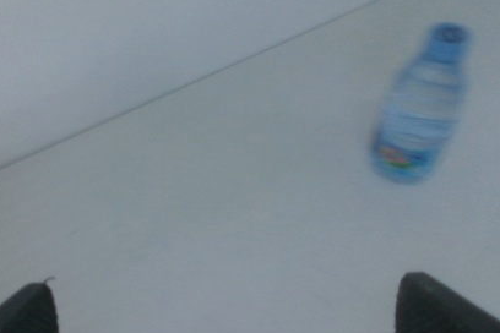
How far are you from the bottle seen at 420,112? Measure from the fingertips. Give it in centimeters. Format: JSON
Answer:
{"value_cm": 37.5}
